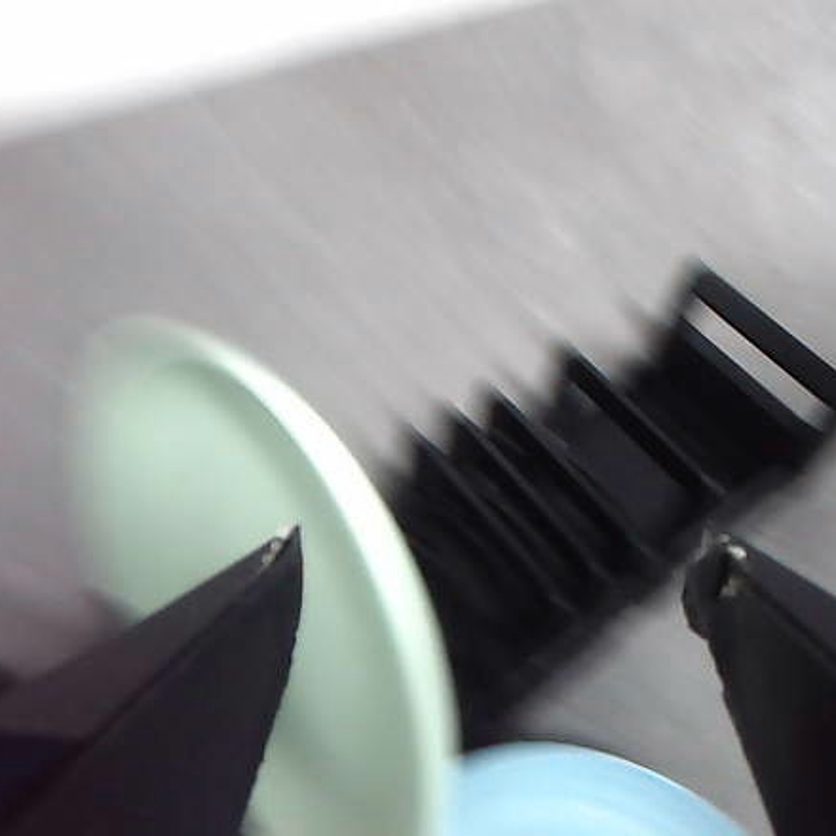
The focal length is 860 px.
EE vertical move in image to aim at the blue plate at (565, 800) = Down
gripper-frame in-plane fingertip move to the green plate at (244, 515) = Left 95 millimetres, down 86 millimetres
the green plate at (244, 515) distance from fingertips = 209 millimetres
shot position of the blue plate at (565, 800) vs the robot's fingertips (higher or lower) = Lower
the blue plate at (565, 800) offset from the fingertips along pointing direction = 172 millimetres
